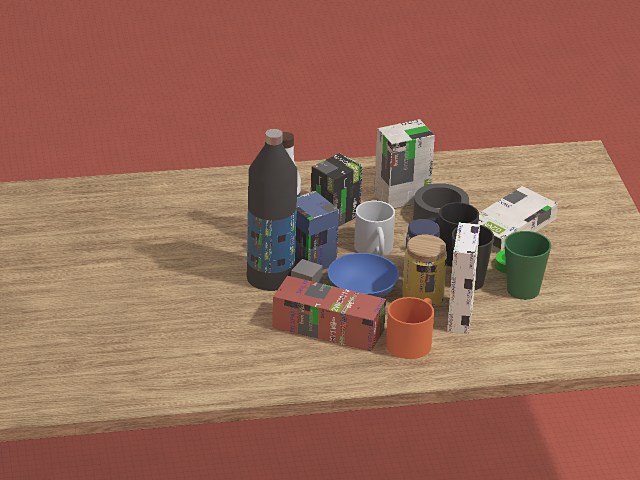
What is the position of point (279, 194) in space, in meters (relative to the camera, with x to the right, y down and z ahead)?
(-0.072, -0.081, 4.164)

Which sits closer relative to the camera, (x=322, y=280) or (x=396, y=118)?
(x=322, y=280)

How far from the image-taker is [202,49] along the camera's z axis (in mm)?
6328

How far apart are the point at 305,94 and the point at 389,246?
181.6cm

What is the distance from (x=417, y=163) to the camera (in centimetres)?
448.1

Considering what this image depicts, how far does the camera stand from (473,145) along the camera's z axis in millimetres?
5963

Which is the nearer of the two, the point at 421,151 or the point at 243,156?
the point at 421,151

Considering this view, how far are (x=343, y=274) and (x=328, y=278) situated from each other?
0.099 feet

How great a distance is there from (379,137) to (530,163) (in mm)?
365

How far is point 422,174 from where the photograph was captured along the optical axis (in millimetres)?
4501

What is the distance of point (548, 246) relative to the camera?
425.7 centimetres

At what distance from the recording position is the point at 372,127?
6.021 meters

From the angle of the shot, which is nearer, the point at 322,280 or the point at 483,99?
the point at 322,280

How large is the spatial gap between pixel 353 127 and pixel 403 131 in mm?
1553

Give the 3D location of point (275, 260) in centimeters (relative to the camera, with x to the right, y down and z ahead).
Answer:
(-8.1, 3.7, 424.2)

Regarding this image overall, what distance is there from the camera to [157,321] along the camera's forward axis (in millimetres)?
4190

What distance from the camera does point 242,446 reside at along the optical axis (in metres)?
4.934

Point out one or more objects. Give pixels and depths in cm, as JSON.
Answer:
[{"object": "mug", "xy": [374, 228], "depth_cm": 434.4}]
